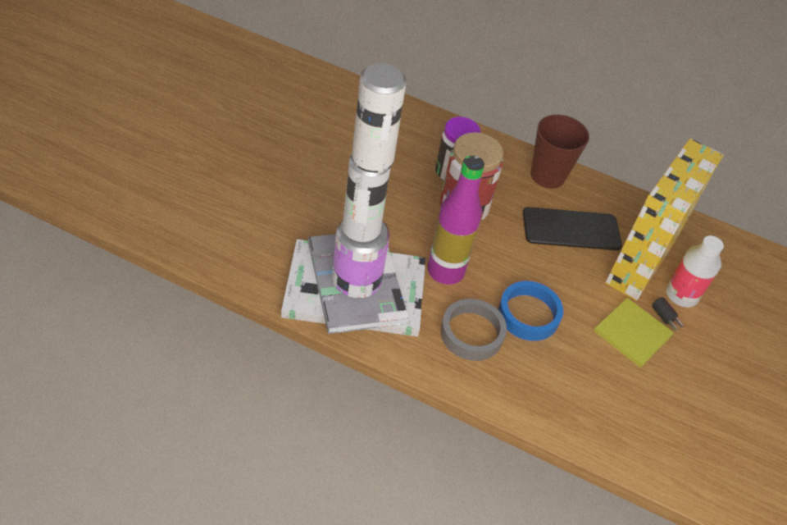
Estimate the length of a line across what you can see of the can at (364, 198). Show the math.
Physical size ~ 5.2 cm
Opposite edges: (345, 196), (384, 202)
Size in the image = sqrt((384 - 345)**2 + (202 - 196)**2) = 39 px
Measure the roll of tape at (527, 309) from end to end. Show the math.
Physical size ~ 9.3 cm
Opposite edges: (501, 299), (559, 322)
Size in the image = sqrt((559 - 501)**2 + (322 - 299)**2) = 62 px
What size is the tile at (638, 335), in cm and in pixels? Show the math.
Physical size ~ 8.6 cm
Opposite edges: (610, 313), (657, 350)
Size in the image = sqrt((657 - 610)**2 + (350 - 313)**2) = 60 px
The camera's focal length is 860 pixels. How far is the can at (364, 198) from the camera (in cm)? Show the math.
Depth = focal length * physical size / size in the image = 860 * 5.2 / 39 = 114.7 cm
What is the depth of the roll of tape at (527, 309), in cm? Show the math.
Depth = focal length * physical size / size in the image = 860 * 9.3 / 62 = 129.0 cm
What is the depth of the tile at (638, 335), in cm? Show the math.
Depth = focal length * physical size / size in the image = 860 * 8.6 / 60 = 123.3 cm
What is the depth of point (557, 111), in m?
2.688
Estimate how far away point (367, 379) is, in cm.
198.5
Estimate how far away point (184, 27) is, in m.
1.652
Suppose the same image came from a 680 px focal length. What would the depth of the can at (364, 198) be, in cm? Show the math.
Depth = focal length * physical size / size in the image = 680 * 5.2 / 39 = 90.7 cm
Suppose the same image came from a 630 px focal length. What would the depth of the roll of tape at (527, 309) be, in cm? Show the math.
Depth = focal length * physical size / size in the image = 630 * 9.3 / 62 = 94.5 cm
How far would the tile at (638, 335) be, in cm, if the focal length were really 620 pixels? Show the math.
Depth = focal length * physical size / size in the image = 620 * 8.6 / 60 = 88.9 cm
